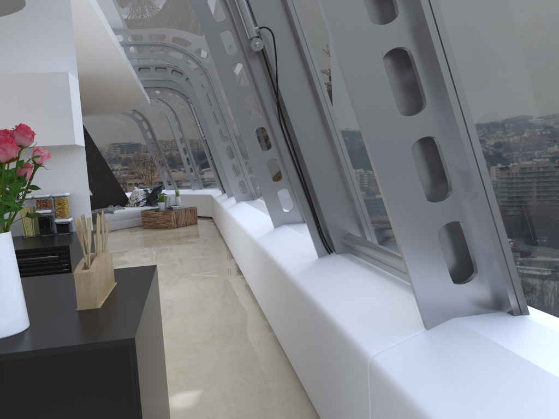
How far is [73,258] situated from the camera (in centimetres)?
316

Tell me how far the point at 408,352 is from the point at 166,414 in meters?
1.15

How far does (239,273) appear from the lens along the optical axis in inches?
231

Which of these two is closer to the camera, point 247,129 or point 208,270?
point 247,129

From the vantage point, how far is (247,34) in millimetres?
2653

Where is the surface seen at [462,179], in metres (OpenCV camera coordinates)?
(0.60, -0.10, 1.60)

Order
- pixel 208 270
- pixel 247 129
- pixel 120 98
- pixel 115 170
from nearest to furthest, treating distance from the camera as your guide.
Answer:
pixel 247 129
pixel 208 270
pixel 120 98
pixel 115 170

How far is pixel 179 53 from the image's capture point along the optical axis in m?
7.84

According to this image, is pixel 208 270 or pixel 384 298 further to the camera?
pixel 208 270

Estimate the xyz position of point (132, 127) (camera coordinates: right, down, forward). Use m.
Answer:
(-4.23, -2.37, 13.99)

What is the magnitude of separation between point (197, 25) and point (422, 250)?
5106mm

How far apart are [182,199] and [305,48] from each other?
36.5 feet

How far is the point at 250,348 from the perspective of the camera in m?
3.44

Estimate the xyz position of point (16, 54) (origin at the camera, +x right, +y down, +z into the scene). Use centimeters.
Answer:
(-200, -117, 368)

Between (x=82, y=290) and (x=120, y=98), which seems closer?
(x=82, y=290)

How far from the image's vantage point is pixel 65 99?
3.45m

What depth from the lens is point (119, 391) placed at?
160cm

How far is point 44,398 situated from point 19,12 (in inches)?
126

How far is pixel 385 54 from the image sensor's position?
152 cm

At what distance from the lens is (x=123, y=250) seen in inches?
324

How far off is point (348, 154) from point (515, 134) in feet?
4.60

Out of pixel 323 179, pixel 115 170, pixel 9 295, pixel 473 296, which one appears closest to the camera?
pixel 9 295

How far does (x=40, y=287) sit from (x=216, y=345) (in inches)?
71.3
